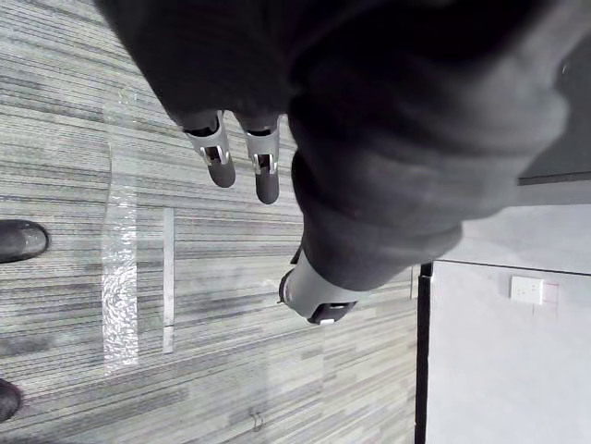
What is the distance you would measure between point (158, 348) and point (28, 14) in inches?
24.29

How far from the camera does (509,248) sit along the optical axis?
3.148ft

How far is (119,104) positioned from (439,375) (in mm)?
1369

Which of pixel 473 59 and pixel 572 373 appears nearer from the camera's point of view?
pixel 473 59

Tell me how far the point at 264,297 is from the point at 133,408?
1.144 ft

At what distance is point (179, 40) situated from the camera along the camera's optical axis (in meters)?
0.064

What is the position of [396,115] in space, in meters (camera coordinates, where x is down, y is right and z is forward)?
(-0.019, 0.015, 0.046)

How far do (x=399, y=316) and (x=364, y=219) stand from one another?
118.1 cm

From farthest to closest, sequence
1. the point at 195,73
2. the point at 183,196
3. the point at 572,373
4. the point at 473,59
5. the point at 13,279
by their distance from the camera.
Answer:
the point at 572,373, the point at 183,196, the point at 13,279, the point at 195,73, the point at 473,59

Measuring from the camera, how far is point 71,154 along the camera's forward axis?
1.560 ft

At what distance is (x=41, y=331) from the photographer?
46.9 cm

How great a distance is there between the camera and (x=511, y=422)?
0.945 metres

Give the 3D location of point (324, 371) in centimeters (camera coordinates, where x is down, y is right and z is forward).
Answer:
(44.0, 6.7, 88.8)

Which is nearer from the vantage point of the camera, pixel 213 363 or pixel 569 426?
pixel 213 363

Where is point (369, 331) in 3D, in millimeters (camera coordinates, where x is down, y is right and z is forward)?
(360, 241, 1016)

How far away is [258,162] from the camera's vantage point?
6.93 inches

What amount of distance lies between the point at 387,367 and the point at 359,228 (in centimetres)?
120.0

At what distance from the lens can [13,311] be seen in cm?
44.6

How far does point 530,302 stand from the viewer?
0.912 meters

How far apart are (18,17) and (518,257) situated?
4.401 feet

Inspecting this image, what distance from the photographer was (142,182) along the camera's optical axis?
54.6 cm

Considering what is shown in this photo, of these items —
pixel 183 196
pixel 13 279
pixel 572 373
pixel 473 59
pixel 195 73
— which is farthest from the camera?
pixel 572 373
